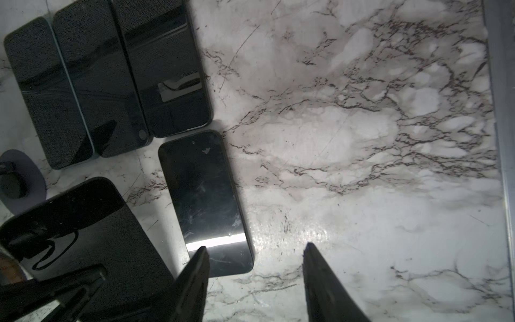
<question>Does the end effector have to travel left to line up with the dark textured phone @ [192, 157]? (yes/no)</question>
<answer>Yes</answer>
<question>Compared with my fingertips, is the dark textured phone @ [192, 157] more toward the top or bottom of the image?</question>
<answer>The dark textured phone @ [192, 157] is nearer the top of the image than the fingertips.</answer>
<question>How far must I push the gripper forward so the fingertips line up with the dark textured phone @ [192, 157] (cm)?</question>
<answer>The dark textured phone @ [192, 157]: 10 cm.</answer>
